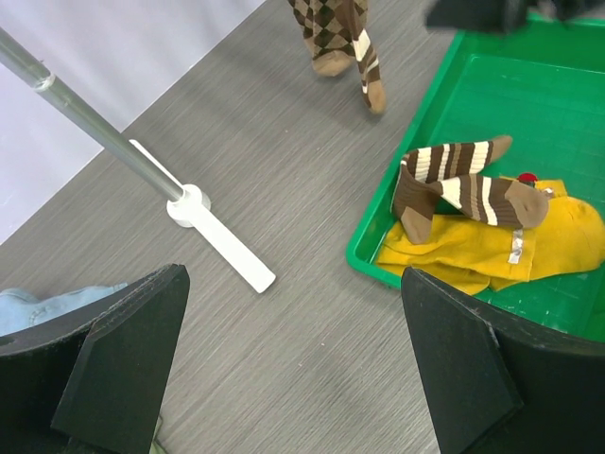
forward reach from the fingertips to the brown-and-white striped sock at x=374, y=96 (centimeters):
35.5
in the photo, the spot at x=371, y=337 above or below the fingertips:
below
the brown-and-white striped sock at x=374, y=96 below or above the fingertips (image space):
above
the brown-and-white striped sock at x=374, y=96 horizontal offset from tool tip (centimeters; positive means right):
9.9
